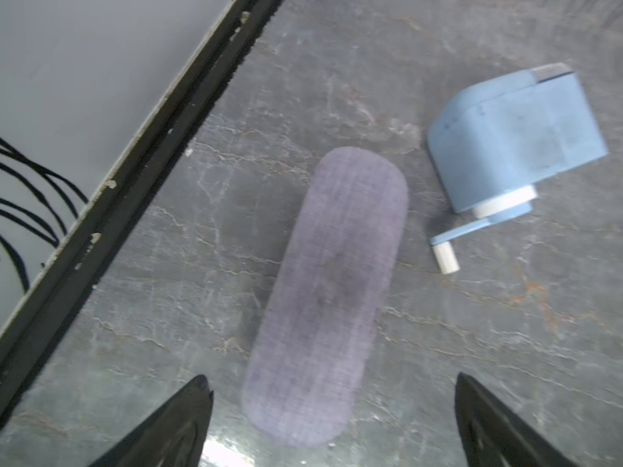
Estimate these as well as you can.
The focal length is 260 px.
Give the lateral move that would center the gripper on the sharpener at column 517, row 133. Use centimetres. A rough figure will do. right: 10
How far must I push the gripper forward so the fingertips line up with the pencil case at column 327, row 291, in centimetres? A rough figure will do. 5
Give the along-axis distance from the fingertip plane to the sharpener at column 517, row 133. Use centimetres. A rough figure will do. 9
